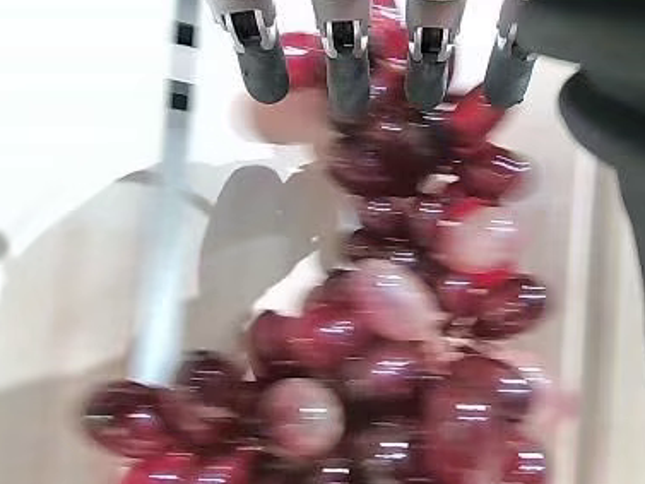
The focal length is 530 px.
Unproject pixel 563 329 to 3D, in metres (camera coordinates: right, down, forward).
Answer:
(0.095, 0.035, 0.202)

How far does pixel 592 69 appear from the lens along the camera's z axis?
56 millimetres

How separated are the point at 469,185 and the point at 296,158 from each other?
68 mm

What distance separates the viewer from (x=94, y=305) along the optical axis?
19.0cm

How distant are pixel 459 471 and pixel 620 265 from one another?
100 mm

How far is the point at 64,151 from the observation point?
180mm

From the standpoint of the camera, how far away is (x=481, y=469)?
141 mm

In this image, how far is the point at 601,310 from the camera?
19.0 cm

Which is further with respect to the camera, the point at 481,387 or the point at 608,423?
the point at 608,423

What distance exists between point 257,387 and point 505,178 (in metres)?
0.105

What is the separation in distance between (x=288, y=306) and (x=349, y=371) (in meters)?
0.055

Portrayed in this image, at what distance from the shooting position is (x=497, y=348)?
17.2 centimetres

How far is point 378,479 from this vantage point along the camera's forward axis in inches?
5.92

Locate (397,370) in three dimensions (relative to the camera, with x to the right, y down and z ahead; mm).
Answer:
(22, 38, 157)

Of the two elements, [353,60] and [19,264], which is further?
[19,264]

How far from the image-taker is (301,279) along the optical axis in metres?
0.213

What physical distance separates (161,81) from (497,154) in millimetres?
117

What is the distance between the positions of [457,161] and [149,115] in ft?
0.347

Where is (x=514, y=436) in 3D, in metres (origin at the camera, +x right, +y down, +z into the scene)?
(0.053, 0.054, 0.144)

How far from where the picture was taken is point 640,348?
17.6 centimetres

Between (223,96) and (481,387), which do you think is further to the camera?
(223,96)
